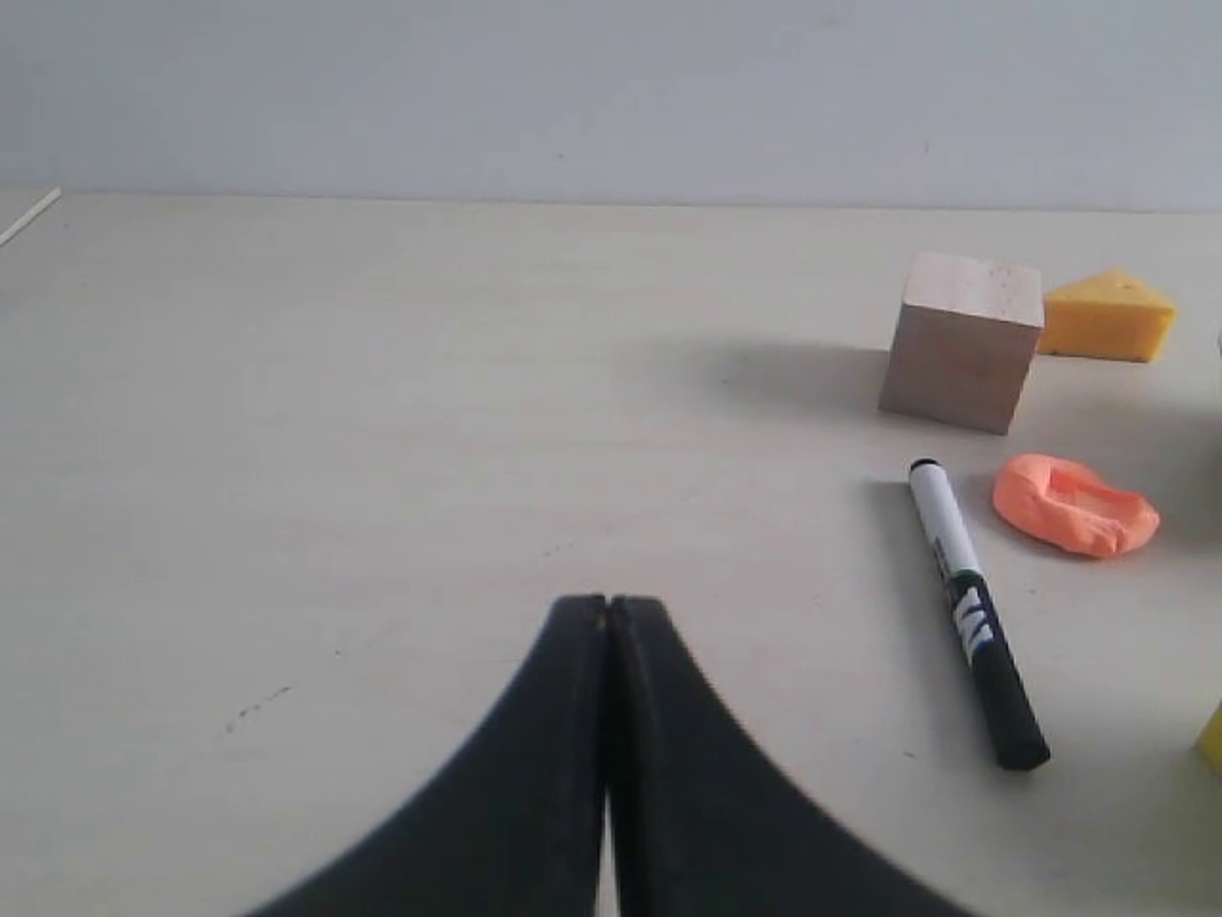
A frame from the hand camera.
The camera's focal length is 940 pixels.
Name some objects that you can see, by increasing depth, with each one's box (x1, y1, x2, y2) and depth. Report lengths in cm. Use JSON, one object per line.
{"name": "black and white marker", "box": [909, 458, 1050, 772], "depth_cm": 29.8}
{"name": "yellow object", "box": [1197, 705, 1222, 774], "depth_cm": 30.9}
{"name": "pink rubbery object", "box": [993, 453, 1161, 560], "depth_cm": 39.4}
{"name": "brown cube block", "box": [878, 252, 1044, 434], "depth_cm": 43.0}
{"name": "yellow object", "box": [1039, 269, 1176, 363], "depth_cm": 49.7}

